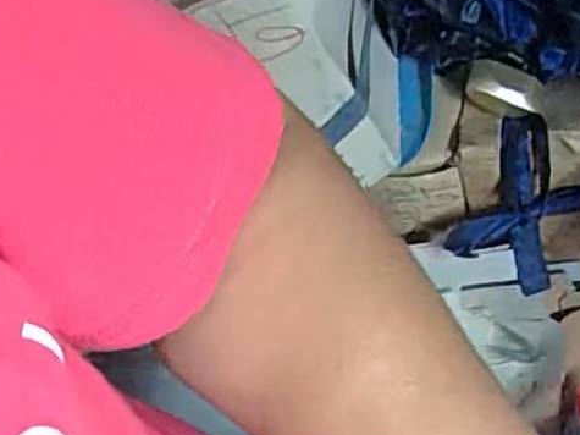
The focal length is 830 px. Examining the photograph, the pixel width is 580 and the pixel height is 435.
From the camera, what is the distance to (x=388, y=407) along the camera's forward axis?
233 millimetres

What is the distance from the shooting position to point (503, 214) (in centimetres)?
52.9

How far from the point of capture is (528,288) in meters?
0.563

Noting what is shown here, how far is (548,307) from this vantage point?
58.6 cm

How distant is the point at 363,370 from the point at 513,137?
0.323 meters

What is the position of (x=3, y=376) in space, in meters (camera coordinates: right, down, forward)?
(-0.050, 0.028, 0.158)

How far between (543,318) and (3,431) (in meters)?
0.495

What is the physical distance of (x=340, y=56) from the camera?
47.1 centimetres

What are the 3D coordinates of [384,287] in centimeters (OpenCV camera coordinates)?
(3.0, 2.2, 26.1)

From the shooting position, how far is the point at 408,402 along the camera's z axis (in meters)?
0.234

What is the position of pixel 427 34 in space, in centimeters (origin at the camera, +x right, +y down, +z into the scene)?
(9.4, -12.3, 55.4)

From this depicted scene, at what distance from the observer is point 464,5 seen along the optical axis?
1.690 ft

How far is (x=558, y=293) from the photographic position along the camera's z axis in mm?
585

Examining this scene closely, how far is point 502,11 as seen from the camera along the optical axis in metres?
0.515

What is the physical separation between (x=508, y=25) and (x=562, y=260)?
17.6 centimetres
